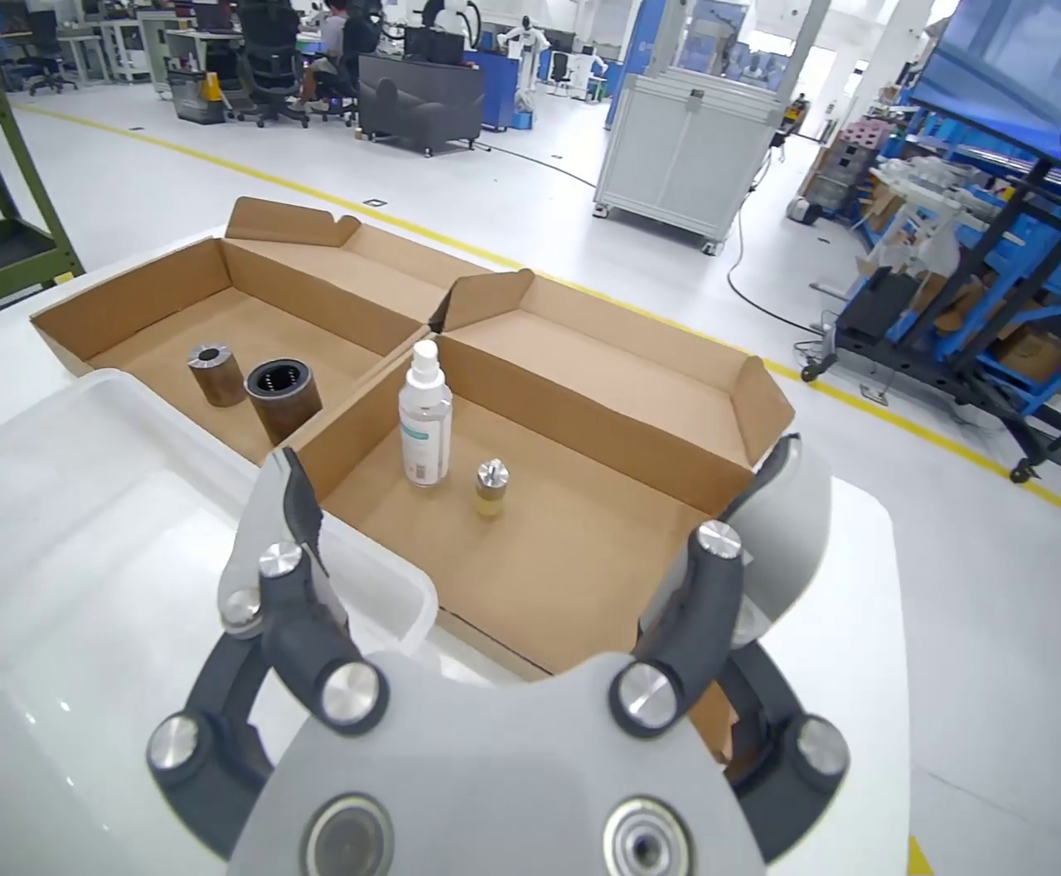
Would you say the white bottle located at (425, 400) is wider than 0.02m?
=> Yes
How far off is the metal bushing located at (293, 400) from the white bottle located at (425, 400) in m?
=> Around 0.121m
